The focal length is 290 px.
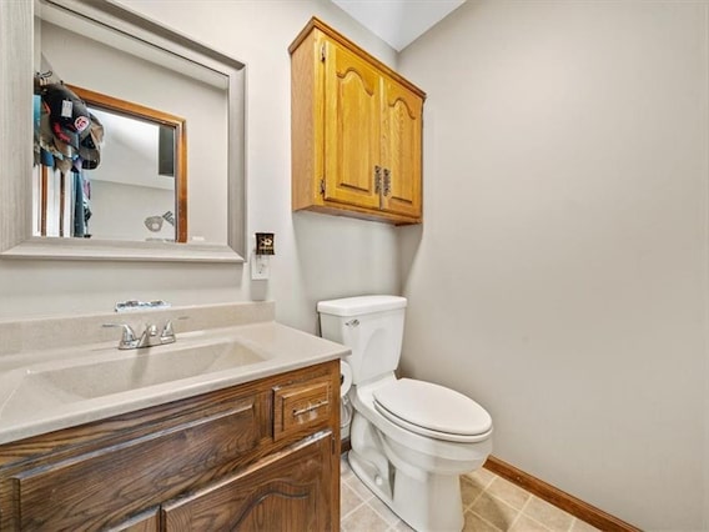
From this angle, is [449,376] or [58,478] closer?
[58,478]

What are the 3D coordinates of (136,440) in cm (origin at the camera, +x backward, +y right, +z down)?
(-54, -40, 32)

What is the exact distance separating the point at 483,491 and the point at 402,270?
3.63 ft

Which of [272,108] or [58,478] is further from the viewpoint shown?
[272,108]

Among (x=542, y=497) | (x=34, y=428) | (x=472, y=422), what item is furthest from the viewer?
(x=542, y=497)

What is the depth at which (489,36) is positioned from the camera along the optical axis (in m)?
1.38

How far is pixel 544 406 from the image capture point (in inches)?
48.6

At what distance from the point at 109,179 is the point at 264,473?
0.96 meters

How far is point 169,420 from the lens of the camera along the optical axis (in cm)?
58

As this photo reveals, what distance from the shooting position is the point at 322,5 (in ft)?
4.64

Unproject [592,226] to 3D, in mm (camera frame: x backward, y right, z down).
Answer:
(-1119, 895, -149)

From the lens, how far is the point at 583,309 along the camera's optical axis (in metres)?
1.14

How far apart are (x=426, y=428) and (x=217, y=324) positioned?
810mm

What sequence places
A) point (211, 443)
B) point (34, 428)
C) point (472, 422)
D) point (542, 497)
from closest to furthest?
point (34, 428) < point (211, 443) < point (472, 422) < point (542, 497)

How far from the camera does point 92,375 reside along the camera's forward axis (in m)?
0.74

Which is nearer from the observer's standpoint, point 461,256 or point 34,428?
point 34,428

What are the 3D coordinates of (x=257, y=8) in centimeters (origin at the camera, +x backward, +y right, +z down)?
(-119, -39, -105)

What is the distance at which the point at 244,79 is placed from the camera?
3.77 ft

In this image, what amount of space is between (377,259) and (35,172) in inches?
53.3

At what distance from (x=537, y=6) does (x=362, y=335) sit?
158 centimetres

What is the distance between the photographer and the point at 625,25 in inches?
40.9

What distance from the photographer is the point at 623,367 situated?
3.47 feet

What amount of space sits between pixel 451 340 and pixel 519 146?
0.96 meters
